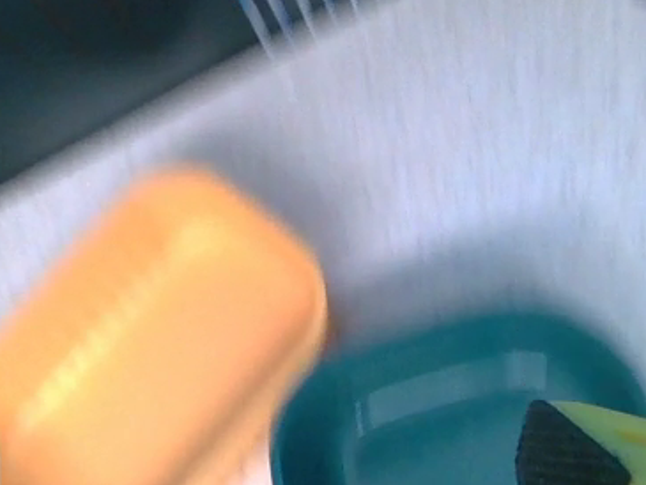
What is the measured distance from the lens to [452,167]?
440 mm

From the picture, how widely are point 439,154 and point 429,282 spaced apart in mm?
85

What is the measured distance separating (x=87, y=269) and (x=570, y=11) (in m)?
0.355

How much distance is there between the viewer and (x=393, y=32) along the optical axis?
49.7 cm

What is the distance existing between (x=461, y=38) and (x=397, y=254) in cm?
16.4

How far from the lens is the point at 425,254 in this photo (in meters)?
0.422

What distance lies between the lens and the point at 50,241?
1.662ft

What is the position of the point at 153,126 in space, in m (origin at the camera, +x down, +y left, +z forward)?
(-0.090, 0.133, 0.526)

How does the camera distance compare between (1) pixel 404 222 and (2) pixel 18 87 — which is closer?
(1) pixel 404 222

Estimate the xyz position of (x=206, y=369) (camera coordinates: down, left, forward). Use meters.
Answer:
(0.076, 0.072, 0.425)

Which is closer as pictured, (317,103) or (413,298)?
(413,298)

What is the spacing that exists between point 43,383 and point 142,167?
170 millimetres

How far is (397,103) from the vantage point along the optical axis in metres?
0.470

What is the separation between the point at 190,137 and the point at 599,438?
45.9 centimetres

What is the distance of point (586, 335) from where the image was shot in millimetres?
343

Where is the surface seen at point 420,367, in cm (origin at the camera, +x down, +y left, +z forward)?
(6.4, -5.0, 37.5)

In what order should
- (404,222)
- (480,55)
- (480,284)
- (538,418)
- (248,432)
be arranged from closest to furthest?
1. (538,418)
2. (248,432)
3. (480,284)
4. (404,222)
5. (480,55)

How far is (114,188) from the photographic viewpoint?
51.1 cm

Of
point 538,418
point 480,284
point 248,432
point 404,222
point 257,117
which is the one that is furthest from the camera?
point 257,117

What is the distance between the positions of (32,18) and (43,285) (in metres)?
0.178

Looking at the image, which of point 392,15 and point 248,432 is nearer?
point 248,432

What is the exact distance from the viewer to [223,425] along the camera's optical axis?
0.408 meters

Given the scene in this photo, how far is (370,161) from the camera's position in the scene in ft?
1.502
